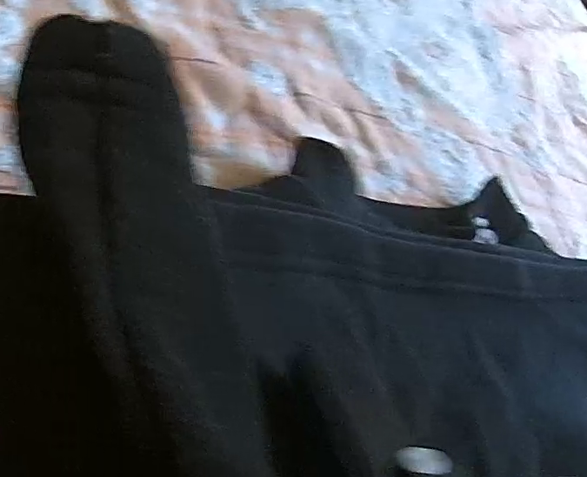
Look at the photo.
Measured in 3D, the distance from pixel (x=236, y=164) to pixel (x=223, y=382) is 13.7 cm.
From the lens, pixel (x=82, y=178) is about 10.2 cm away.
Along the camera's viewing axis, pixel (x=36, y=101) is 10.7 cm out.
Looking through the camera, pixel (x=236, y=164) is about 21.8 cm away.
